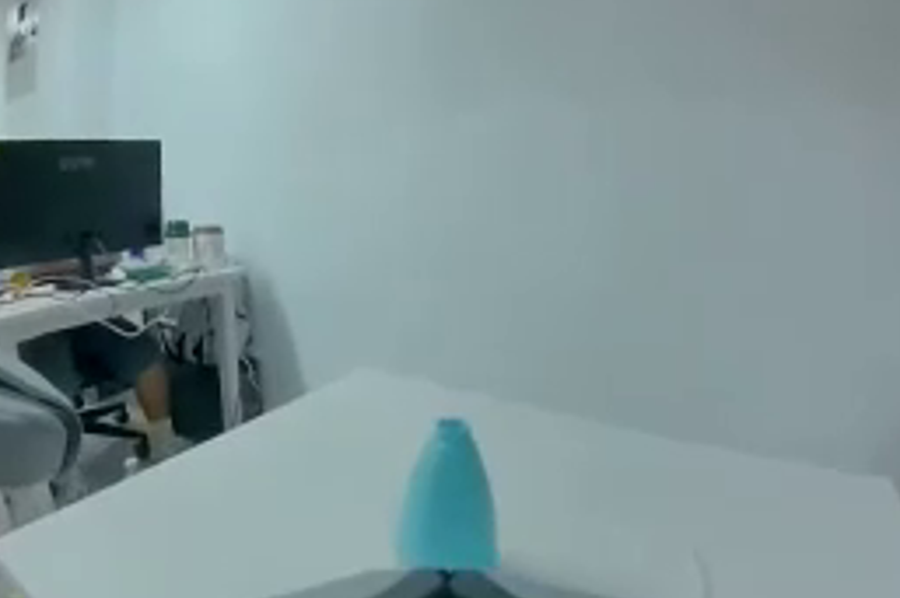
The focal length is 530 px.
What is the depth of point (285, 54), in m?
1.673
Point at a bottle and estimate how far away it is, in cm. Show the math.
Location: (446, 494)
Edges: (404, 496), (492, 496)
Apparent size = 492 - 404 = 88 px
Physical size ≈ 6.4 cm
Depth = focal length × physical size / apparent size = 530 × 6.4 / 88 = 38.5 cm
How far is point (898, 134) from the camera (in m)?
0.955
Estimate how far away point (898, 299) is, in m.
1.020
